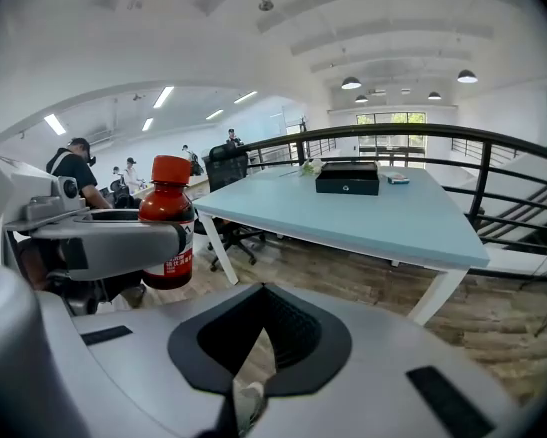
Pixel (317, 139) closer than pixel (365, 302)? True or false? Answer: false
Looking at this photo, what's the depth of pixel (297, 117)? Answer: That's 4690 millimetres.
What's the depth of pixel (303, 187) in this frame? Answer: Looks like 703 millimetres.
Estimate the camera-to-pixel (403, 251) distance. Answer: That's 281 millimetres.
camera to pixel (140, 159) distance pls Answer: Roughly 4028 millimetres.
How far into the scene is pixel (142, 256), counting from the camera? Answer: That's 72 millimetres.
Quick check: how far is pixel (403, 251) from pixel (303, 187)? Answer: Straight line: 502 millimetres.
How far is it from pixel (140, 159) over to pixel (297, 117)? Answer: 5878 millimetres
